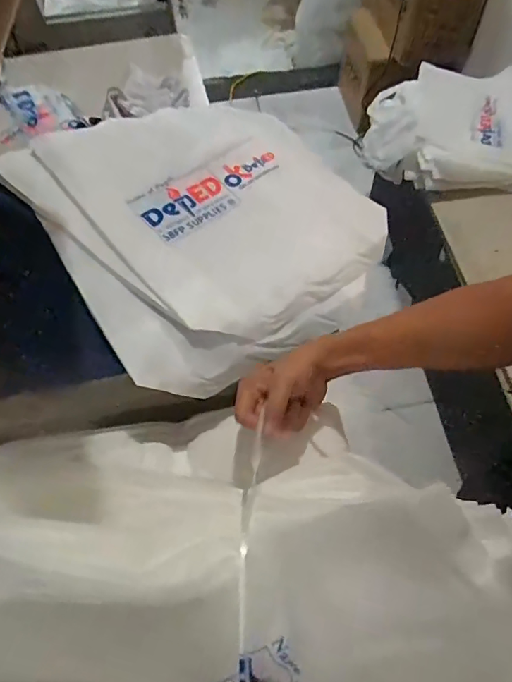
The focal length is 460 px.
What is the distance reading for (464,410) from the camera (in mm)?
1167

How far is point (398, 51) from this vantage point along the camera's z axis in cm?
178.0

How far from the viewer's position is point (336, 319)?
58.0cm

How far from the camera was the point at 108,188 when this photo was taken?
0.633 meters

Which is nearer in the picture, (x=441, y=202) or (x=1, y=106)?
(x=1, y=106)

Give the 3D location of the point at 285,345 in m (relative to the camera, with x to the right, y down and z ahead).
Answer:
(0.036, 0.007, 0.559)

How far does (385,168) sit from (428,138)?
0.141 metres

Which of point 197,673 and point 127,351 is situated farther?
point 127,351

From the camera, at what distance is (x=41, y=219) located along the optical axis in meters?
0.626

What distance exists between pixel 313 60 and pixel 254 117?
1.756 metres

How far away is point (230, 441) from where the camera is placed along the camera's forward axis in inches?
22.17

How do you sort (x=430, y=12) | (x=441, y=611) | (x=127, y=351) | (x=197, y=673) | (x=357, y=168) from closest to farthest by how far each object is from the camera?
(x=441, y=611) → (x=197, y=673) → (x=127, y=351) → (x=430, y=12) → (x=357, y=168)

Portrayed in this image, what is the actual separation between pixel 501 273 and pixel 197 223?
0.941m

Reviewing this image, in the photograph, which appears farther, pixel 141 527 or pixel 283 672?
pixel 141 527

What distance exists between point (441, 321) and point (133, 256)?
0.371 m

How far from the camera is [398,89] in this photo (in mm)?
1360

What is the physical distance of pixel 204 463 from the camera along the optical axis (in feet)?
1.806

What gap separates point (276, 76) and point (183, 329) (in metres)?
2.055

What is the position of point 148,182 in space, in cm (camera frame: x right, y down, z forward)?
(-14.7, -21.6, 65.4)

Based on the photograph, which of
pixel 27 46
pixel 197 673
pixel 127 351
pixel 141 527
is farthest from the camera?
pixel 27 46

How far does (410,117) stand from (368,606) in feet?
4.400

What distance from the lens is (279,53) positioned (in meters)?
2.174

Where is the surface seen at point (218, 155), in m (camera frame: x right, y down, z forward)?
(-0.055, -0.271, 0.698)
